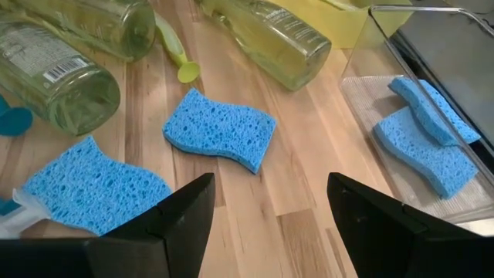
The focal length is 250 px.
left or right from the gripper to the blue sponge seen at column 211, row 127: Left.
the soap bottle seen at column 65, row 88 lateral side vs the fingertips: Left.
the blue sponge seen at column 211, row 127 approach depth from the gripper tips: 0.15 m.
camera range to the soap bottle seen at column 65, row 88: 0.20 m.
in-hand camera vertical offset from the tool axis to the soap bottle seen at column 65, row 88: Up: 0.02 m.
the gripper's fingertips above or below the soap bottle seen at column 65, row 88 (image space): Below.
